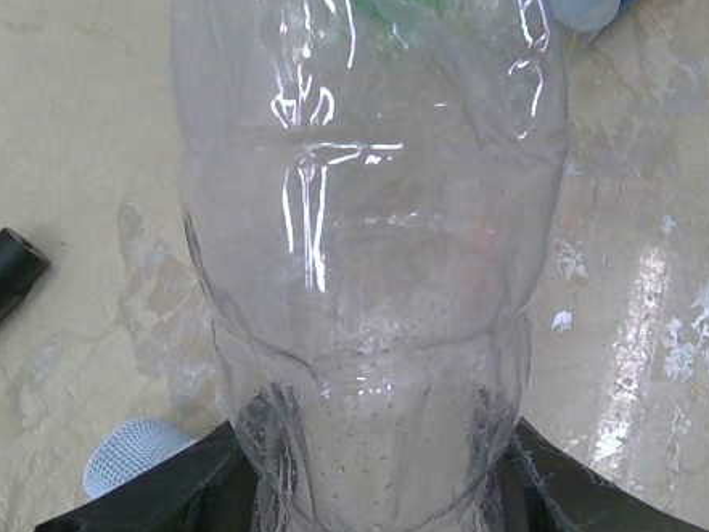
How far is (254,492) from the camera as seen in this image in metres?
0.11

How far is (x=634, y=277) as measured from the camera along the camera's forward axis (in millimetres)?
286

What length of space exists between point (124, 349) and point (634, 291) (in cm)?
24.8

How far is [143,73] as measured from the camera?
1.175 feet

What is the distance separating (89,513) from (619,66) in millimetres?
320

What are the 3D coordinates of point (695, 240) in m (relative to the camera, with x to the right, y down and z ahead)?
(0.163, -0.013, 0.286)

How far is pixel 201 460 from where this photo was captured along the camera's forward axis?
0.327ft

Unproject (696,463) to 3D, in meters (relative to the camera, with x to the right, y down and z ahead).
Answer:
(0.152, 0.088, 0.259)

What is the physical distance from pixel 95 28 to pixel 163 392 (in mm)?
210

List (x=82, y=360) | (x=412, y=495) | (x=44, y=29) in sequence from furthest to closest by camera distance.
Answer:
(x=44, y=29)
(x=82, y=360)
(x=412, y=495)

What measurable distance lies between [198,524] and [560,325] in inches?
9.25

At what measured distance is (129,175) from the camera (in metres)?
0.34

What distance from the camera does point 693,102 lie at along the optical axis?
11.97 inches

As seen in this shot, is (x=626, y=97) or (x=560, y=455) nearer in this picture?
(x=560, y=455)

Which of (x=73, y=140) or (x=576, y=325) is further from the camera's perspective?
(x=73, y=140)

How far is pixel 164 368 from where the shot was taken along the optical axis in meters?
0.31

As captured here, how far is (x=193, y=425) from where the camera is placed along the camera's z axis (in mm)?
301

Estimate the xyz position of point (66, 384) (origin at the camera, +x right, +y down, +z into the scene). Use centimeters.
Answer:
(-13.9, 5.8, 31.6)

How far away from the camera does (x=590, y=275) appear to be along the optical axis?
11.39 inches

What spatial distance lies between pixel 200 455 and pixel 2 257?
256mm

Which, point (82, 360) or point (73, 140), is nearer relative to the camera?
point (82, 360)

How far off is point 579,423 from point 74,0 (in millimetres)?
357

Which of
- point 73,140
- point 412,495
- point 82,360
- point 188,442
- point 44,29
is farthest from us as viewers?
point 44,29
